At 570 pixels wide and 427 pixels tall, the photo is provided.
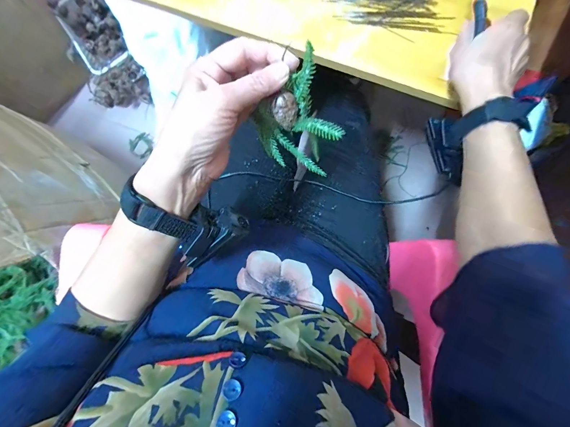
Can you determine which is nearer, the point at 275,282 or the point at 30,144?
the point at 275,282

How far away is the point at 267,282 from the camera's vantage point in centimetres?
28.3

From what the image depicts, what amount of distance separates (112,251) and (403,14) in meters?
0.476

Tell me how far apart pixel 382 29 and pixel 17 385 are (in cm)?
54.6

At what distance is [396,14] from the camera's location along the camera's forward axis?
1.280 feet

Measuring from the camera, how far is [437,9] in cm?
38.7

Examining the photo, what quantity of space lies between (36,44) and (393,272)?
3.664 ft

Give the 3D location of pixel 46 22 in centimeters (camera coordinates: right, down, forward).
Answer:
(-68.1, -54.6, 77.7)

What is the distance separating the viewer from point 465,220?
0.930ft

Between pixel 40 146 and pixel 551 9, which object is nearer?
pixel 40 146

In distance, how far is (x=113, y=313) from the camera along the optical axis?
25.1 cm

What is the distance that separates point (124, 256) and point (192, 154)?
0.114 meters

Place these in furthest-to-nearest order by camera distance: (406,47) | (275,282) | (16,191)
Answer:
(16,191) > (406,47) > (275,282)

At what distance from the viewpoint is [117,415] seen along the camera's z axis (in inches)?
6.35

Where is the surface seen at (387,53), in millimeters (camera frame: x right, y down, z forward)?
(147, -230, 389)

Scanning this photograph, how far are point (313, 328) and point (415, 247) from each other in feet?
0.679

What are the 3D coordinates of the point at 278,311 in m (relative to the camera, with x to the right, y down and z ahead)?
(-0.006, 0.091, 0.252)

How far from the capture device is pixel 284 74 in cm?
20.7

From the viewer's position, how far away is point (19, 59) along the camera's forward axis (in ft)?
2.538

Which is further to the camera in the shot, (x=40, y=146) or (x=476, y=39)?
(x=40, y=146)

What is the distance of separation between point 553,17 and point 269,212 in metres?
1.080

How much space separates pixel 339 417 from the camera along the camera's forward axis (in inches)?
6.65

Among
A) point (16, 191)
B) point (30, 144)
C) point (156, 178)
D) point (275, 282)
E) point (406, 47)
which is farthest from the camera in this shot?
point (30, 144)
